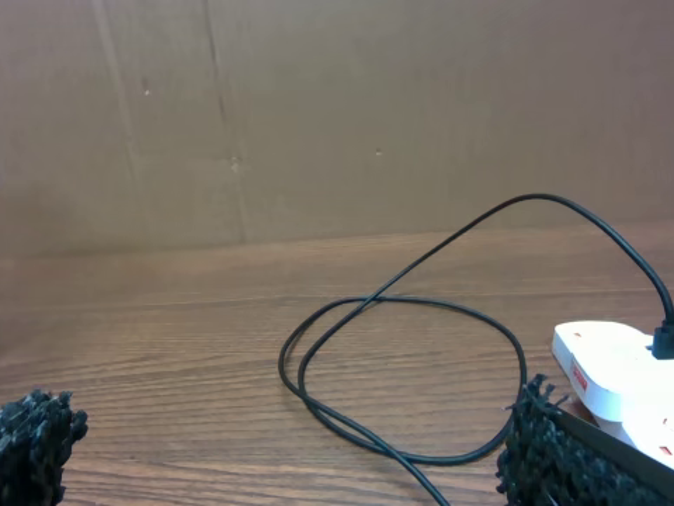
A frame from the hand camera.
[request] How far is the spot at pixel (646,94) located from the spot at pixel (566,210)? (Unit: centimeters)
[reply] 15.2 centimeters
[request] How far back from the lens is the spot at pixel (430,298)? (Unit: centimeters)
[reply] 47.9 centimeters
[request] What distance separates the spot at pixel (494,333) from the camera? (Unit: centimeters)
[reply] 42.3 centimeters
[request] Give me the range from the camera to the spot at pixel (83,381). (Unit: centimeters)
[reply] 39.8 centimeters
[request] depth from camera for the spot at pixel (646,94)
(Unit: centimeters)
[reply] 55.5 centimeters
